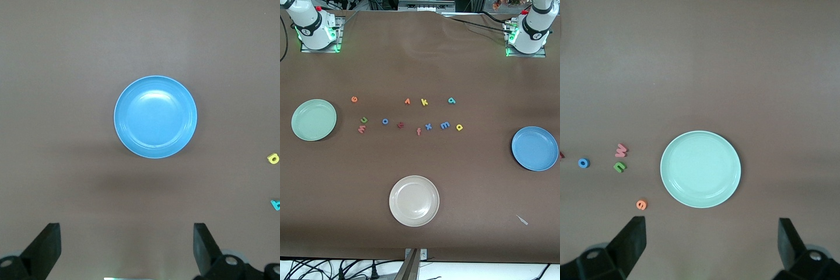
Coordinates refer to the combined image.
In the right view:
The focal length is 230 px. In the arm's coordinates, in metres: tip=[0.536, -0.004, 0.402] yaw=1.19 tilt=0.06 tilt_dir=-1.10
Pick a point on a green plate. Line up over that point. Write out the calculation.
Green plate: pixel (701, 169)
Spot straight below the gripper: (728, 138)
Offset right in the image ≈ -0.071 m
Offset up in the image ≈ -0.077 m
Image right, in the arm's axes = (cos(yaw), sin(yaw)) = (cos(1.19), sin(1.19)) = (0.372, 0.928)
Image up, in the arm's axes = (-sin(yaw), cos(yaw)) = (-0.928, 0.372)
Move = offset right × image right + offset up × image up = -0.071 × (0.372, 0.928) + (-0.077) × (-0.928, 0.372) = (0.045, -0.095) m
Goal = tip + move = (0.536, -0.004) + (0.045, -0.095) = (0.581, -0.099) m
Distance to move = √(0.045² + (-0.095)²) = 0.105 m
Lined up to begin with (within 0.02 m)? 0.105 ≥ 0.02, so no
